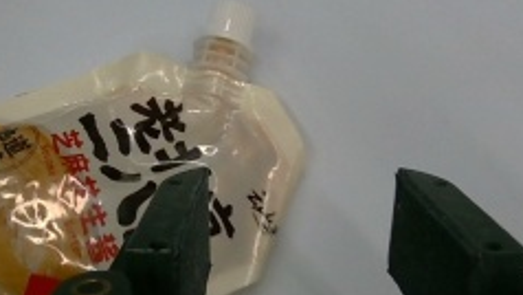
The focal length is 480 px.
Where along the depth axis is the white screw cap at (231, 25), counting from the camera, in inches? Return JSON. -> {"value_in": 6.6}
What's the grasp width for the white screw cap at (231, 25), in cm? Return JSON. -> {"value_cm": 1.5}
